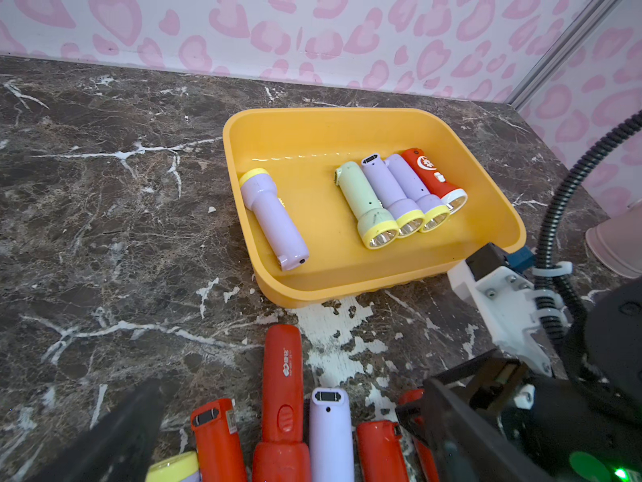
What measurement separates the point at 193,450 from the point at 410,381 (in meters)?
0.218

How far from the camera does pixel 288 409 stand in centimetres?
21.6

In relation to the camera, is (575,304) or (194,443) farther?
(194,443)

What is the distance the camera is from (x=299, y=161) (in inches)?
16.13

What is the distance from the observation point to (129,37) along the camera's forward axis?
42.0 centimetres

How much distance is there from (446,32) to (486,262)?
0.563m

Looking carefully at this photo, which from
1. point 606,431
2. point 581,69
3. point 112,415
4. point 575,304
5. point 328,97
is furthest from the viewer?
point 581,69

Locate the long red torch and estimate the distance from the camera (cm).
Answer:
[280,417], 21.3 cm

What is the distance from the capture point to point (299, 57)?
1.739 feet

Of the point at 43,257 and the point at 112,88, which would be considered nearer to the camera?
the point at 43,257

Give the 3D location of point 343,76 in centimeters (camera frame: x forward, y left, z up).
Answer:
(58.5, -4.5, 33.0)

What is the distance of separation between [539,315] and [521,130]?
0.653 metres

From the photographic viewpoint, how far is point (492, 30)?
0.602 metres

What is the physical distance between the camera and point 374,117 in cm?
42.0

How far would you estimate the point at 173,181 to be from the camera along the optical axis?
0.336 meters

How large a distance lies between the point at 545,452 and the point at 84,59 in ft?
2.381

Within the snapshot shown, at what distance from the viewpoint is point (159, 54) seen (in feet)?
1.487

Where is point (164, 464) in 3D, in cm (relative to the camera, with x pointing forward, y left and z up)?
(18.4, 11.3, -15.1)
